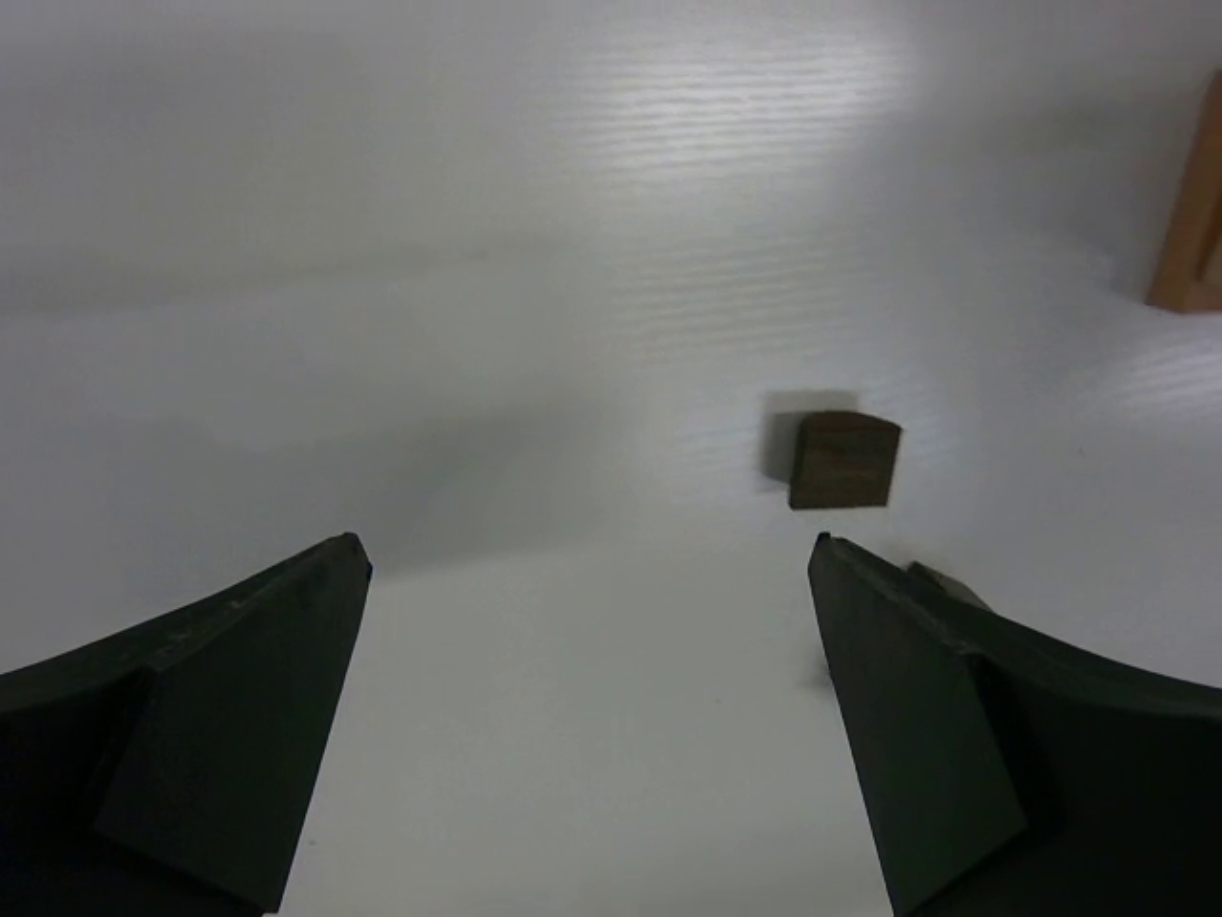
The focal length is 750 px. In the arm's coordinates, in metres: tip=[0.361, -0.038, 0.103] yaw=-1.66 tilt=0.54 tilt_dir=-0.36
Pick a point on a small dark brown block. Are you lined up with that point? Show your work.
Small dark brown block: at (846, 453)
Where the gripper would land: (548, 413)
Error right in the picture ≈ 0.096 m
Error up in the picture ≈ -0.015 m
Picture right, in the arm's axes = (cos(yaw), sin(yaw)) = (cos(-1.66), sin(-1.66)) = (-0.089, -0.996)
Picture up, in the arm's axes = (-sin(yaw), cos(yaw)) = (0.996, -0.089)
Move = error right × picture right + error up × picture up = 0.096 × (-0.089, -0.996) + (-0.015) × (0.996, -0.089) = (-0.023, -0.094) m
New position = tip + move = (0.361, -0.038) + (-0.023, -0.094) = (0.338, -0.132) m
Length of the move = √((-0.023)² + (-0.094)²) = 0.097 m
Lined up (within 0.02 m)? 0.097 ≥ 0.02, so no
